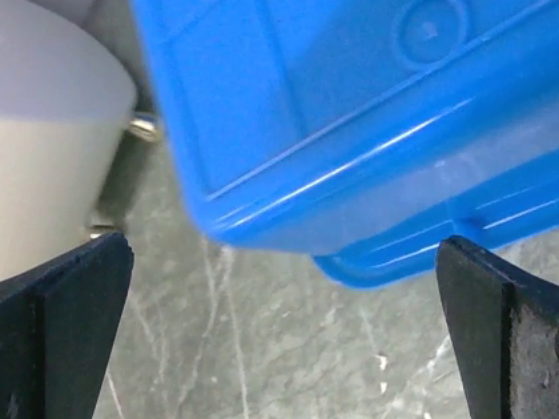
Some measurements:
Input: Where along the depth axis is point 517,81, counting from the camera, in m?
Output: 0.136
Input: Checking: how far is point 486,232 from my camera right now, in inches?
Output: 9.9
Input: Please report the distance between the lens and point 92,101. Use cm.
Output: 37.6
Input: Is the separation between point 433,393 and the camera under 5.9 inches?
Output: no
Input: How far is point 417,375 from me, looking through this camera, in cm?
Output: 30.5
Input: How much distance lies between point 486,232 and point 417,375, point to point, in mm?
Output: 103
